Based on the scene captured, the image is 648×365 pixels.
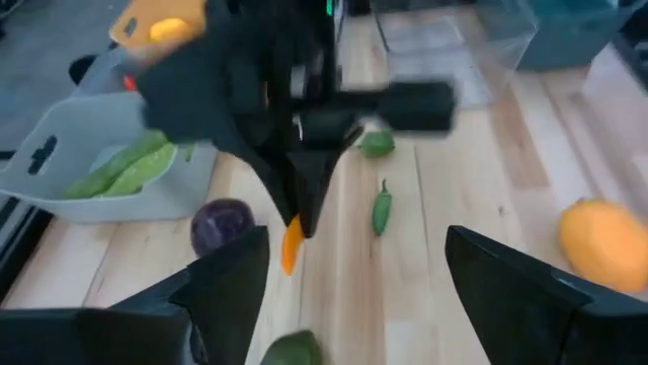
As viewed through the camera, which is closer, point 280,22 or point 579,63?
point 280,22

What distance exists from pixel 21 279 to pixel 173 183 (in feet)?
0.70

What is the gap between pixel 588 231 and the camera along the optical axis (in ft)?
0.85

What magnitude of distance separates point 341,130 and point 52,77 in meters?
2.89

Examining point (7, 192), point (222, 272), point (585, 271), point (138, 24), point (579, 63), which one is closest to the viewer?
point (222, 272)

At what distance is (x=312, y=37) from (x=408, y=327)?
24.1cm

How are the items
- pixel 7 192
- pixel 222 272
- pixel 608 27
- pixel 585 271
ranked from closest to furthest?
pixel 222 272, pixel 585 271, pixel 7 192, pixel 608 27

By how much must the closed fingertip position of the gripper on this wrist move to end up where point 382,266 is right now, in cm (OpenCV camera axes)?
(4.2, 5.7, 20.3)

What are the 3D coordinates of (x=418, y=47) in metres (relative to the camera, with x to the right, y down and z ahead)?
(0.138, -0.209, 0.493)

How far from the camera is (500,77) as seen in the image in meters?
0.37

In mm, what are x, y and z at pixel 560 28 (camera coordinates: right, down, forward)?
(269, -181, 375)

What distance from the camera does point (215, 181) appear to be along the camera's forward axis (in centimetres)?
40.2

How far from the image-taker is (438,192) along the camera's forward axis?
0.35m

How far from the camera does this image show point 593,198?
1.051 feet

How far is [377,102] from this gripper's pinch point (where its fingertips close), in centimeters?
6.8

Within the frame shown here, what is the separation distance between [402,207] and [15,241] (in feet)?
1.43

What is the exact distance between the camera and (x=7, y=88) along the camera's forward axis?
222.7 centimetres

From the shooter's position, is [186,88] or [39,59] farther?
[39,59]

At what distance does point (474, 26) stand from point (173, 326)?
580 mm

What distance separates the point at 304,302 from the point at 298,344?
2.17 inches

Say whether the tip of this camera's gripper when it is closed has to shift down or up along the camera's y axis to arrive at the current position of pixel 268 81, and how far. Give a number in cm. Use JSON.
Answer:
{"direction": "up", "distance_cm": 5.6}

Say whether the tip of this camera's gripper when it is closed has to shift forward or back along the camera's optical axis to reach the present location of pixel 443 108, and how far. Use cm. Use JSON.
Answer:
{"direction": "forward", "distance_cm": 2.6}

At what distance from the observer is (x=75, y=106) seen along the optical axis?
40.5 cm

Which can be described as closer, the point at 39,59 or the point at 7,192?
the point at 7,192

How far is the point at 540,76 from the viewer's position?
1.389 feet

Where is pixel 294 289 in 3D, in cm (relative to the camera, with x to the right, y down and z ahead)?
(-3.2, 9.9, 31.3)

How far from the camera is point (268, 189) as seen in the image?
20.2 centimetres
